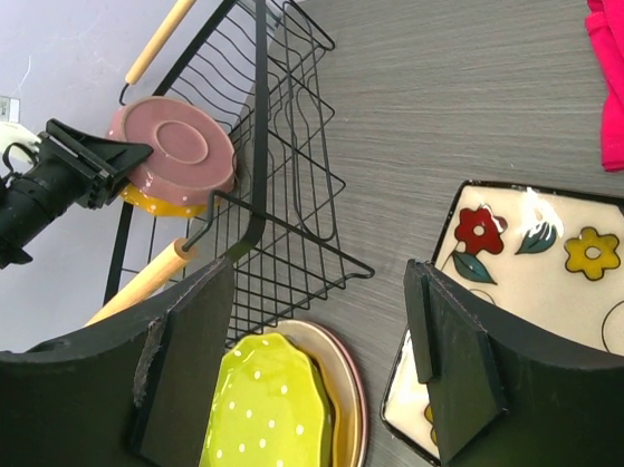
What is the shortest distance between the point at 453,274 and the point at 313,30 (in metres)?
0.514

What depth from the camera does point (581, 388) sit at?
0.050m

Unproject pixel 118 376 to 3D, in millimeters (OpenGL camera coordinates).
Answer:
(-31, -23, -72)

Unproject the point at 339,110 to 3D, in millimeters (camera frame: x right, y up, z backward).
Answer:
(37, 164, -578)

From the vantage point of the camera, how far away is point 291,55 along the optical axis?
712mm

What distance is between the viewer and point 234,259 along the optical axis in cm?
33.2

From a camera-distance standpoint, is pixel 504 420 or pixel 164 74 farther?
pixel 164 74

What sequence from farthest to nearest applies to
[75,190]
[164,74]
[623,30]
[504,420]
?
[164,74] → [75,190] → [623,30] → [504,420]

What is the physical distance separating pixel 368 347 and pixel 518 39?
340mm

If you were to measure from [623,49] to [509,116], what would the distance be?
0.100m

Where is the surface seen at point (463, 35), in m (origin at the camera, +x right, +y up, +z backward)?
(0.169, 0.221, -0.471)

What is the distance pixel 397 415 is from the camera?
0.339m

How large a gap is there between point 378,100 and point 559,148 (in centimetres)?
23.4

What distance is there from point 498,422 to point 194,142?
0.648 m

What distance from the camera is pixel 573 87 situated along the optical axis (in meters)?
0.365

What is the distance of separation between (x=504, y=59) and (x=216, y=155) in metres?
0.423

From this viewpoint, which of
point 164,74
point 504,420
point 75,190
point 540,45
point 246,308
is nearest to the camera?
point 504,420

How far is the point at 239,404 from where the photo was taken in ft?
1.537

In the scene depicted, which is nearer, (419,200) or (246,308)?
(419,200)

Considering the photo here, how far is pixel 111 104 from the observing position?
2.313 ft

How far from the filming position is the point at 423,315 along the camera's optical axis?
13.1cm

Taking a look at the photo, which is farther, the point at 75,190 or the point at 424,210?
the point at 75,190

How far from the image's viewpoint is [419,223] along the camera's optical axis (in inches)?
17.10
